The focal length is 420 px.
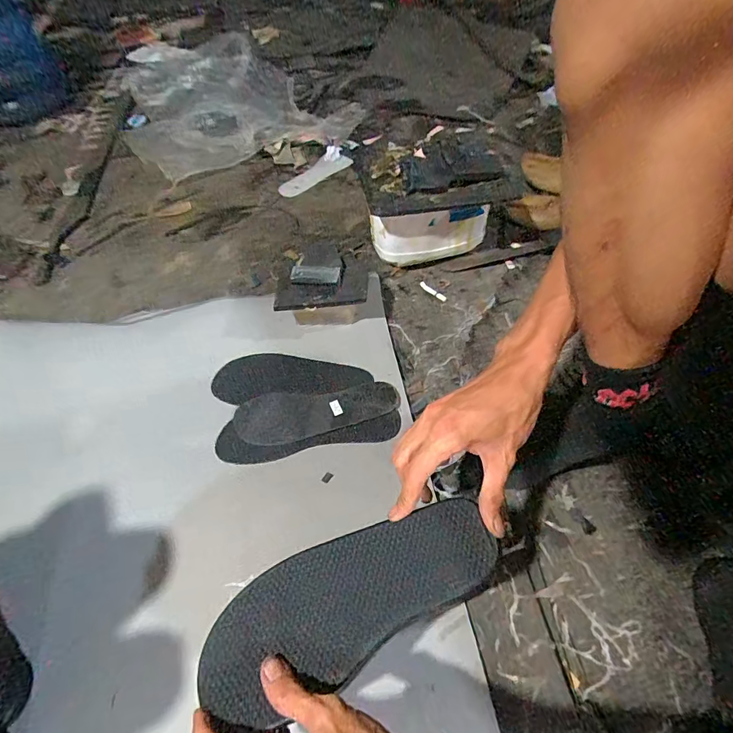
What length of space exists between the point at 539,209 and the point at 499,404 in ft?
1.798

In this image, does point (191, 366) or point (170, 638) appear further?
point (191, 366)

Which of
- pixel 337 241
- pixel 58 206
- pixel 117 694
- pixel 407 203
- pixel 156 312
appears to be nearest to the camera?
pixel 117 694

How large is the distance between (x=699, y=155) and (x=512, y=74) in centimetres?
108.8

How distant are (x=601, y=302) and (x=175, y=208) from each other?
2.738 feet

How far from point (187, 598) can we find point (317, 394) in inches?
11.24

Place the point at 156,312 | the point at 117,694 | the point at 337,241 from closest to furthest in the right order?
1. the point at 117,694
2. the point at 156,312
3. the point at 337,241

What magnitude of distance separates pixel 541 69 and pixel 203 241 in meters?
0.978

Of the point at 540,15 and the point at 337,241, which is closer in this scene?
the point at 337,241

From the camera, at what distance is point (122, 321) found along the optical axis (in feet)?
2.299

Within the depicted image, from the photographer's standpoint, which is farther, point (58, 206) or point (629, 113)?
point (58, 206)

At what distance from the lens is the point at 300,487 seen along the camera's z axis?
526mm

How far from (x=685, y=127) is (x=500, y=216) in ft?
1.987

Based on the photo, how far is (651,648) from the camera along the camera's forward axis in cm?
42.1

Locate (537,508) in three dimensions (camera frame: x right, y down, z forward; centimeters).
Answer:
(20.3, 16.8, 49.6)

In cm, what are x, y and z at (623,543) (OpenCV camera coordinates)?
(29.3, 20.2, 47.6)

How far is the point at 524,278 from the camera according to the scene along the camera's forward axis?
0.671 m

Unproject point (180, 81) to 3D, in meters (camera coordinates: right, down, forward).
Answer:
(-0.466, -0.715, 1.055)

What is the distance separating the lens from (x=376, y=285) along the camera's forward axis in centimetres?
72.1

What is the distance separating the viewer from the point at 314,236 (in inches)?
31.64

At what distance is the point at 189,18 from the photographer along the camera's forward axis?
1.078 m

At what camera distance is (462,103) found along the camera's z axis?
0.990 m

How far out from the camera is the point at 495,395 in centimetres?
35.7
